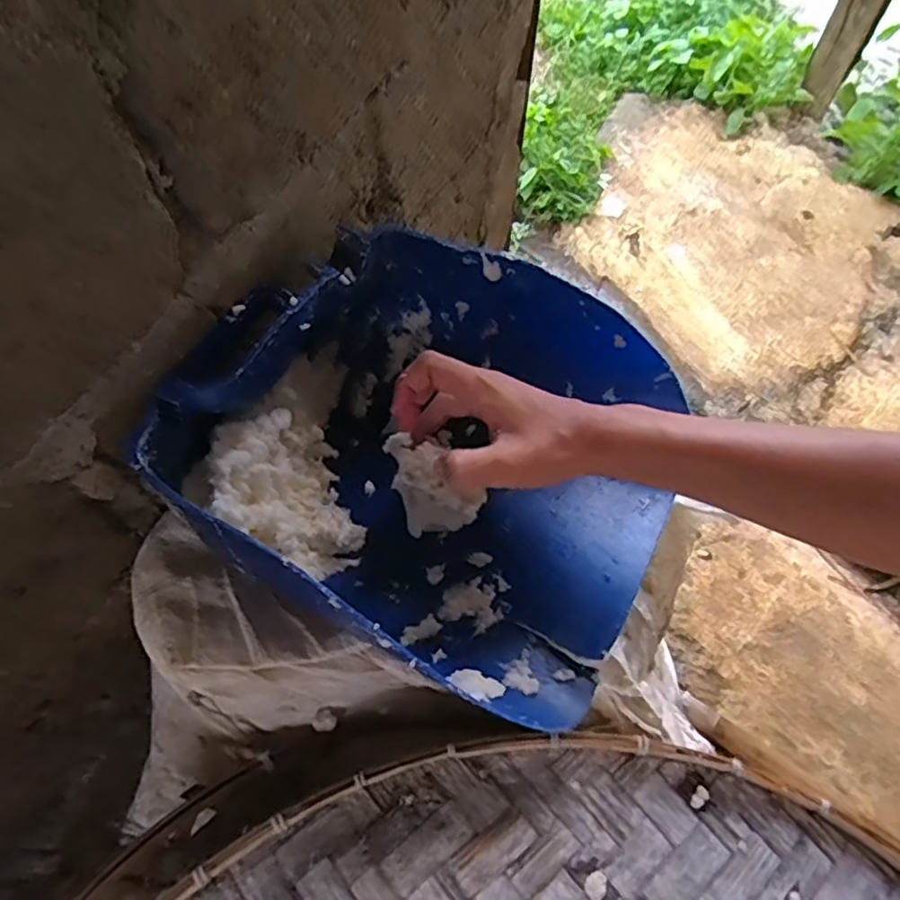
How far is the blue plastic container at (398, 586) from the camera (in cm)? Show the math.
Edge pixels: (204, 336), (642, 587)
Actual size: about 38.4 cm
Size in the image = sqrt((642 - 204)^2 + (587 - 336)^2) = 505 px
Focal length: about 640 px
Depth = focal length * actual size / size in the image = 640 * 38.4 / 505 = 48.7 cm
